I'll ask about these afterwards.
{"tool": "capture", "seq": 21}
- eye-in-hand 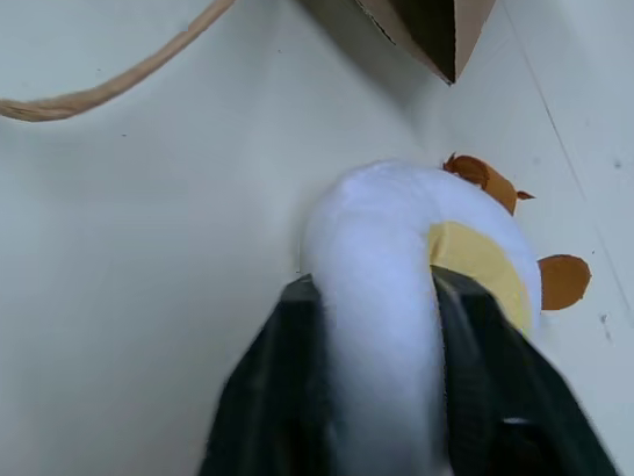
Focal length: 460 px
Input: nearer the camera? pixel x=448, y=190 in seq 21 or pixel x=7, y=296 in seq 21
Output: pixel x=7, y=296 in seq 21
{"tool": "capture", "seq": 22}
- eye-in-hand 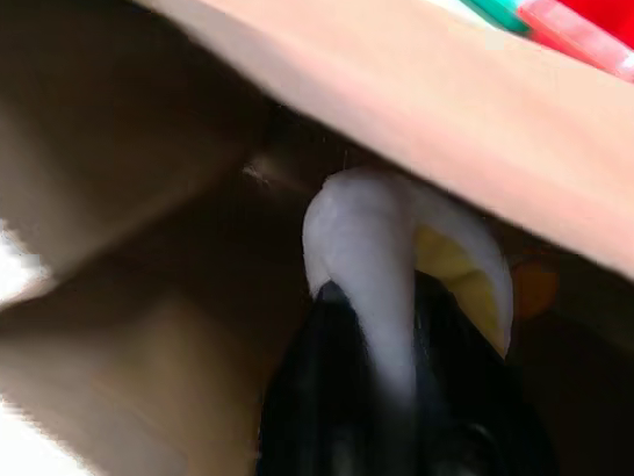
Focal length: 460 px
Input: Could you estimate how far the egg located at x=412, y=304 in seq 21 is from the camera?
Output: 7.5 centimeters
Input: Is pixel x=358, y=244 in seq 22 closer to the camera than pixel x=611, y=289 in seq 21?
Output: yes
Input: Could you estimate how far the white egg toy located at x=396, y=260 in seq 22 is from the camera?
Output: 7.9 centimeters
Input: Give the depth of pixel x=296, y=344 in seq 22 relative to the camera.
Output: 6.9 centimeters
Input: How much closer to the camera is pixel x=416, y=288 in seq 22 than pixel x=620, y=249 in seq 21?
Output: 12.9 centimeters
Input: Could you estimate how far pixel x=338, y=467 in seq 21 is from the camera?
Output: 7.0 centimeters
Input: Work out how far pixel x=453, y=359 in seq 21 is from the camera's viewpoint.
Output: 6.9 centimeters
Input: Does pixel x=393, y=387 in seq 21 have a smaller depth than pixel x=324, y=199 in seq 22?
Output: yes
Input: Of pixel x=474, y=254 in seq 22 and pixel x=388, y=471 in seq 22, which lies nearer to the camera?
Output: pixel x=388, y=471 in seq 22
